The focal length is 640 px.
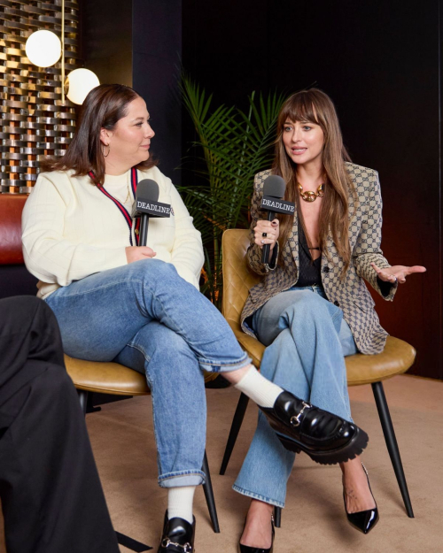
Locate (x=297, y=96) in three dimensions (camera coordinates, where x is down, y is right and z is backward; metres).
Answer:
(-0.59, 0.25, -2.10)

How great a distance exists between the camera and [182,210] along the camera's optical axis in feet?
7.02

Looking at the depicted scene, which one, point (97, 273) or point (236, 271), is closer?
point (97, 273)

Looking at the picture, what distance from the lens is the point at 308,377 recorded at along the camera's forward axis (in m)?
1.69

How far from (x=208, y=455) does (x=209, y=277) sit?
4.22ft

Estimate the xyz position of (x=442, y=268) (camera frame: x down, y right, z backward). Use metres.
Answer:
(-0.04, 1.23, -3.56)

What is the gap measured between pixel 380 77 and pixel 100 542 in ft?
11.2

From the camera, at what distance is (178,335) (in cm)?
156

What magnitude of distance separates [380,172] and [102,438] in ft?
7.61

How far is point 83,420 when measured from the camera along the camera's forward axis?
3.71 feet

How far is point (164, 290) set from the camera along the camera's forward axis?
5.02 feet

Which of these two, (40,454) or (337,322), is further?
(337,322)

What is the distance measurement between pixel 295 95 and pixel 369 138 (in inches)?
76.8

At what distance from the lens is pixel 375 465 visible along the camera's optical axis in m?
2.21

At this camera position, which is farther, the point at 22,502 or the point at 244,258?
the point at 244,258

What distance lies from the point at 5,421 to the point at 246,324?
1056 mm

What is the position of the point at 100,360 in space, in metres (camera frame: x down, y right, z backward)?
(0.22, -0.32, -1.71)

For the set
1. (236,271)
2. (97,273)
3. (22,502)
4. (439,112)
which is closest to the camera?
(22,502)

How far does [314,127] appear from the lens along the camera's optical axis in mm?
2068

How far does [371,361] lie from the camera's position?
5.92 feet

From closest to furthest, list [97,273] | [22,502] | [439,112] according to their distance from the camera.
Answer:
[22,502]
[97,273]
[439,112]

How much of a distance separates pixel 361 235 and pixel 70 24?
9.16ft

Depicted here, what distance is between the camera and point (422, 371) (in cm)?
369
